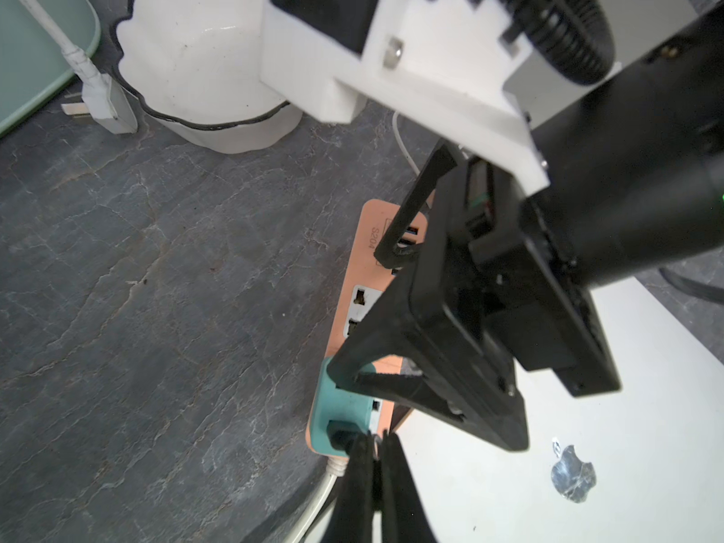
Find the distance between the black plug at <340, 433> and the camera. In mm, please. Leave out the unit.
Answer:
150
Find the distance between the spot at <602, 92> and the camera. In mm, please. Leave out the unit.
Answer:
87
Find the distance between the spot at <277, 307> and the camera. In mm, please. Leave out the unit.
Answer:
225
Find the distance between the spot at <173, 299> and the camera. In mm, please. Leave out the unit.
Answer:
220
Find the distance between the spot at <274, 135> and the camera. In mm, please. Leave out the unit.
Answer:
243
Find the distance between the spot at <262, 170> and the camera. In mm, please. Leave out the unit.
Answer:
251
